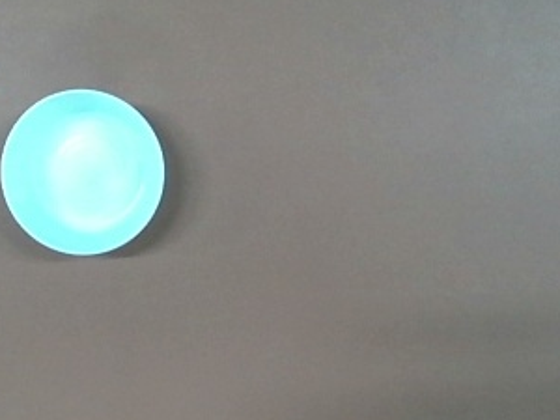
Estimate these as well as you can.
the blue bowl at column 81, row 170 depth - 55 cm
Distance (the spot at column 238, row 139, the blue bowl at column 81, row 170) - 12 cm
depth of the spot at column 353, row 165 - 58 cm
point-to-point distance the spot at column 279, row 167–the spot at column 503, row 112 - 17 cm
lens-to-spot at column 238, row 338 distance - 58 cm
